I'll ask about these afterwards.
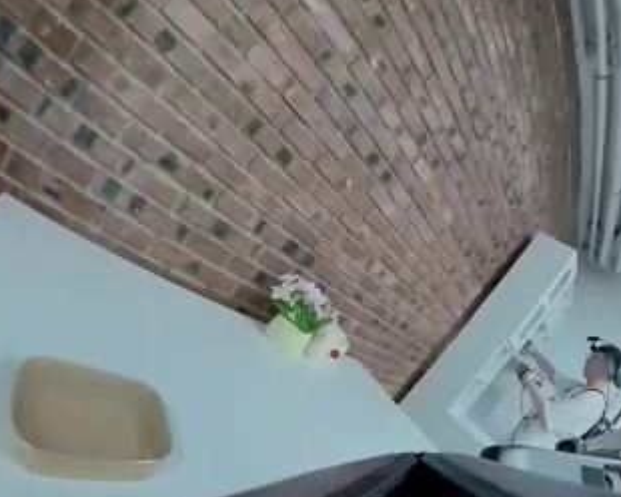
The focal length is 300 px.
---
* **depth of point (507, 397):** 66 inches
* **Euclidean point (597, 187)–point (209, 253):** 85 inches
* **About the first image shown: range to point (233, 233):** 30 inches
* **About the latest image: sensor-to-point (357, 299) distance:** 41 inches
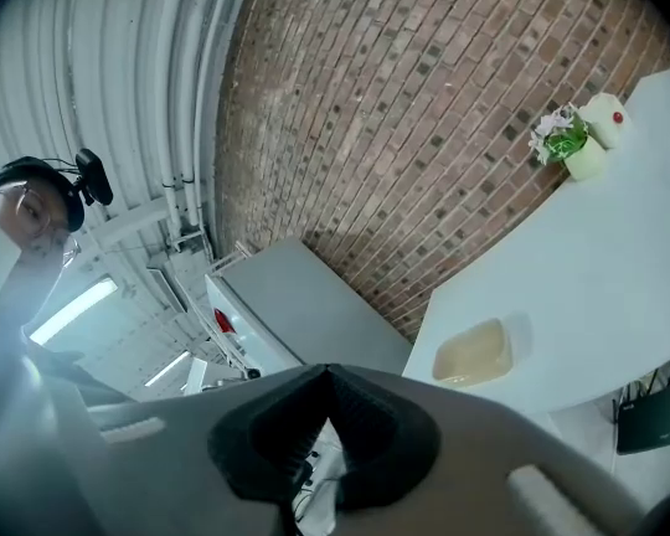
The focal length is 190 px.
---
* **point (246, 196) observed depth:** 49 inches
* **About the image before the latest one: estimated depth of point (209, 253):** 30 inches
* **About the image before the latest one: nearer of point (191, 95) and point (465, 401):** point (191, 95)
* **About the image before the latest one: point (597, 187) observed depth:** 54 inches
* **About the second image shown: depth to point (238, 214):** 55 inches
